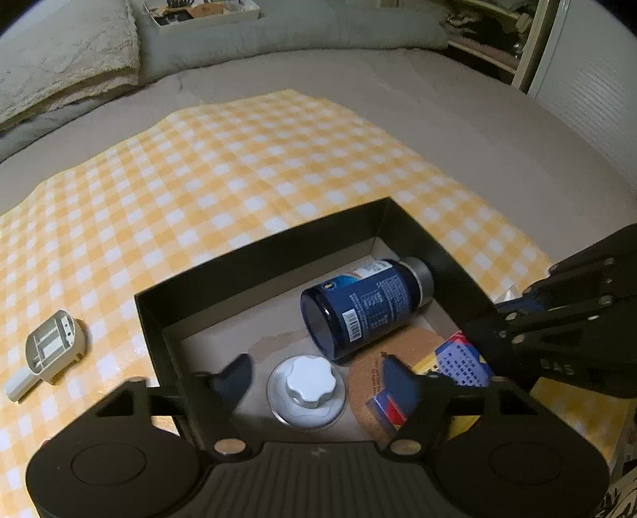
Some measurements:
Q1. How far off is the blue bottle from whoever took this picture? In centimeters, please. It may not be in the frame, in which case answer "missing".
A1. I'd say 19.8 centimetres.

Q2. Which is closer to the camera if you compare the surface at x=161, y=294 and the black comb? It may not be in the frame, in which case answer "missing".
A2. missing

Q3. From where this photo was taken, how far away is the surface at x=160, y=237? In centimeters, please.
A3. 28.2 centimetres.

Q4. Find the colourful packet. Give the pixel, then the depth in centimeters. It may not be in the frame, in which case answer "missing".
A4. x=462, y=363, 20.4 centimetres

Q5. depth of the yellow checked cloth @ x=239, y=159
In centimeters, please. It may not be in the frame, in which case answer "missing".
A5. The yellow checked cloth @ x=239, y=159 sits about 36.4 centimetres away.

